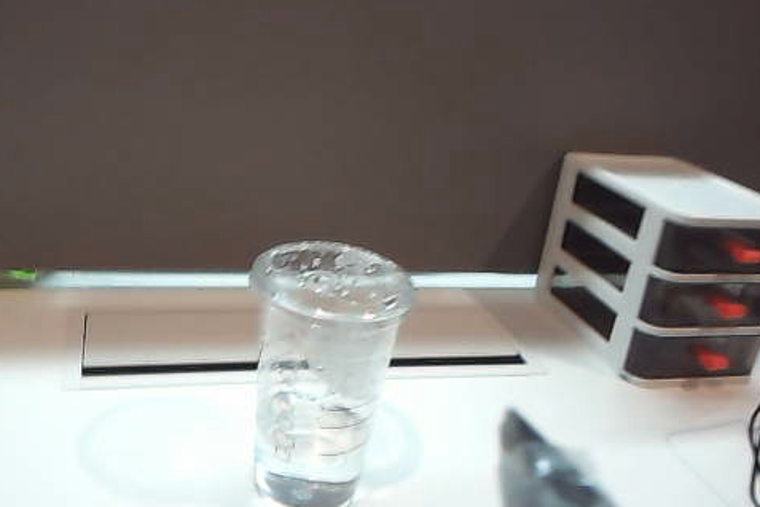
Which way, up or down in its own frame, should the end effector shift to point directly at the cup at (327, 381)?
Down
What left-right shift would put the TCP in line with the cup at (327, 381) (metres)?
0.031 meters to the right
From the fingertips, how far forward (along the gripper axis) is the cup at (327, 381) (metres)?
Around 0.225 meters
